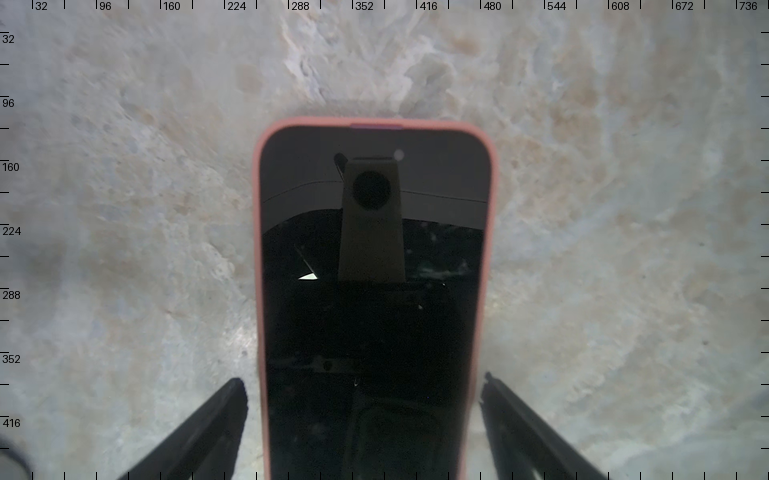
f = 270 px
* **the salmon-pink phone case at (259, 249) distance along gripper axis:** 18 millimeters
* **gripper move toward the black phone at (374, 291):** 5 millimeters right, 33 millimeters up, 12 millimeters forward
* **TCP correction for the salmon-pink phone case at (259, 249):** 34 millimeters left, 45 millimeters up
